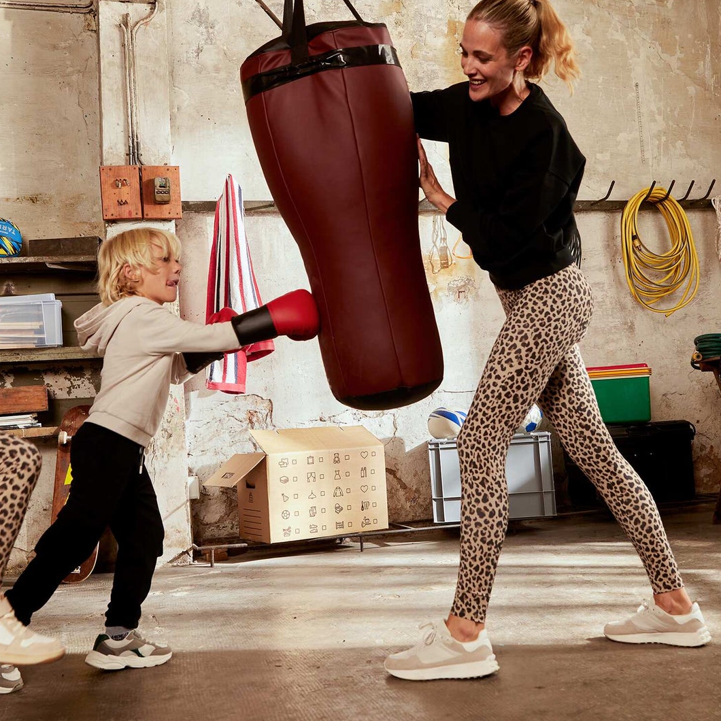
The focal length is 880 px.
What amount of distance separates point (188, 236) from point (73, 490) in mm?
2914

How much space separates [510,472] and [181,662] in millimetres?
2674

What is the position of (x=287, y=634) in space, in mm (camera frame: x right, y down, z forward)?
(-209, 784, 2562)

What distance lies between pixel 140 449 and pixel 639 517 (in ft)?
4.08

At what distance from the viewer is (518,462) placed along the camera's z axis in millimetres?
4687

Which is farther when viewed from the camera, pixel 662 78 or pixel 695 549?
pixel 662 78

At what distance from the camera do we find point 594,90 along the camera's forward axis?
17.9ft

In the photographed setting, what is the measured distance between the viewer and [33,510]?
14.8 ft

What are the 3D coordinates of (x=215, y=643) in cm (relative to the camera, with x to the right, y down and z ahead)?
(-41, 79, 250)

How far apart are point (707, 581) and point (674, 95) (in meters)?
3.65

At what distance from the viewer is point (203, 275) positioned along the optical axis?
16.0ft

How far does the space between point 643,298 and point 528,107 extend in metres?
3.70

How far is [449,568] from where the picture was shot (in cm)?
361

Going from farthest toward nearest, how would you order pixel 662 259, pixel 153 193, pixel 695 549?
pixel 662 259, pixel 153 193, pixel 695 549

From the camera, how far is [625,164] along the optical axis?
5460 millimetres

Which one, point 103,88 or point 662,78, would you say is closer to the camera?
point 103,88

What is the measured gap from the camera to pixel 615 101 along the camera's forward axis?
5.46 meters

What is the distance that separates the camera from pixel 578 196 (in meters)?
5.64

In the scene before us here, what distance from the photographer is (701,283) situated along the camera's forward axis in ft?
18.0

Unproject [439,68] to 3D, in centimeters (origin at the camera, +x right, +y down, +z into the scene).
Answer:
(47, -177, 525)

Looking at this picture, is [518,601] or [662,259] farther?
[662,259]

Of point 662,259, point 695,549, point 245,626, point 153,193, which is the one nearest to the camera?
point 245,626

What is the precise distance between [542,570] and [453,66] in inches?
126
